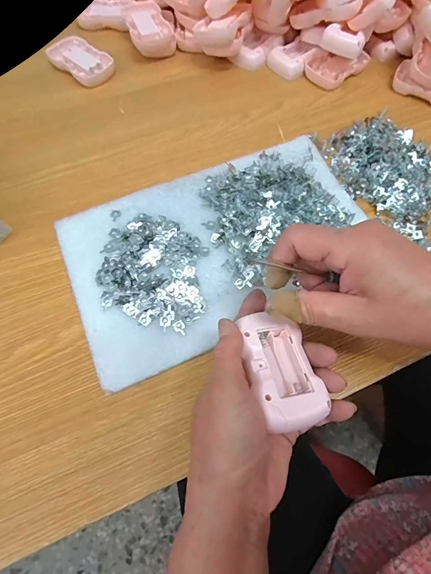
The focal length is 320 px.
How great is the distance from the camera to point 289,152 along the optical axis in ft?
1.256

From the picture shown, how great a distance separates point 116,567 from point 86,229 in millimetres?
967

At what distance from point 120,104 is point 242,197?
0.223 m

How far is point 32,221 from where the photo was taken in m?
0.343

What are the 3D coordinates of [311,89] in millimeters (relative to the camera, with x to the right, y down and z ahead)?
(134, -276, 449)

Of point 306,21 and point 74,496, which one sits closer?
point 74,496

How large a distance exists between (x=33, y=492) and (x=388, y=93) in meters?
0.609

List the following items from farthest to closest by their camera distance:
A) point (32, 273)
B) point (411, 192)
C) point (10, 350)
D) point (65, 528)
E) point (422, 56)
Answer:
point (422, 56) → point (411, 192) → point (32, 273) → point (10, 350) → point (65, 528)

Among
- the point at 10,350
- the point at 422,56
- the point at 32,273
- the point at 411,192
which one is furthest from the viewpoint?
the point at 422,56

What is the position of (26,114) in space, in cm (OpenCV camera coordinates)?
(-23.8, -21.8, 40.5)

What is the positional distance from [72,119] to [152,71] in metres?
0.138

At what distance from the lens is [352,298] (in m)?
0.202

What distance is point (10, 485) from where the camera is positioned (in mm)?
248

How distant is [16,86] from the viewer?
430 mm

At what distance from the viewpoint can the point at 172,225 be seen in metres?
0.326

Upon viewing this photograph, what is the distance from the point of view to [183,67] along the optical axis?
455 millimetres

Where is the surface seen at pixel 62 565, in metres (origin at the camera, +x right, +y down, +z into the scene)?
(-0.406, 0.741, 0.856)

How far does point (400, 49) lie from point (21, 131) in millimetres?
538

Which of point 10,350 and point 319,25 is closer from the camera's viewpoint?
point 10,350

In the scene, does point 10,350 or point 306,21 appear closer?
point 10,350

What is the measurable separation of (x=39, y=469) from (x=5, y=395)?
0.069 metres

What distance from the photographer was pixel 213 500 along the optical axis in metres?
0.184

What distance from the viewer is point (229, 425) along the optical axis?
19.0 centimetres
